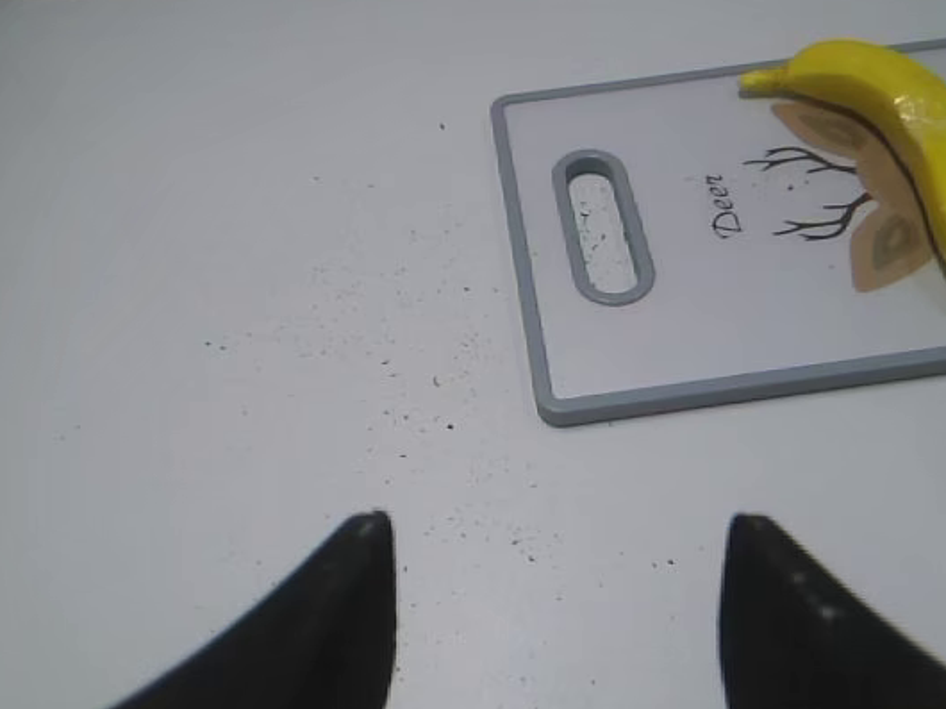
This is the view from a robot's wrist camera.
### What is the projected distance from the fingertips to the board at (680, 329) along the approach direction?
Approx. 28.5 centimetres.

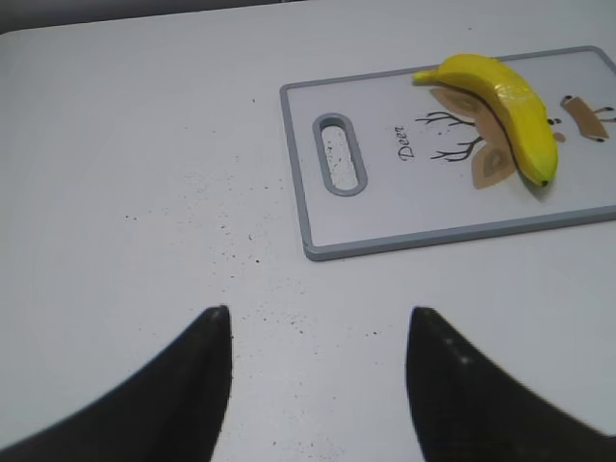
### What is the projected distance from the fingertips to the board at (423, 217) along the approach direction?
Approx. 27.7 centimetres.

